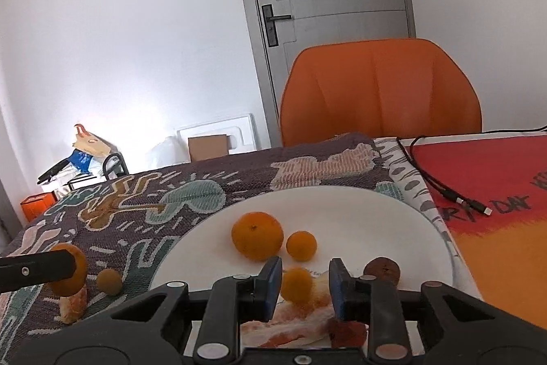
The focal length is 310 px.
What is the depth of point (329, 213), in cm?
26.7
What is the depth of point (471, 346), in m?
0.052
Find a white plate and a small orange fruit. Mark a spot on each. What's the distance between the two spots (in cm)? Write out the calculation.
White plate: pixel (356, 226), depth ~ 25.1 cm
Small orange fruit: pixel (257, 235), depth ~ 23.9 cm
Gap across the image ~ 8.1 cm
Depth gap = 25.1 - 23.9 = 1.2 cm
Distance = sqrt(gap across the image**2 + depth gap**2) = sqrt(8.1**2 + 1.2**2) = 8.2 cm
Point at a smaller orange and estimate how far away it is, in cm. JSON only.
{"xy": [69, 286], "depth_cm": 14.9}
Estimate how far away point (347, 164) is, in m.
0.389
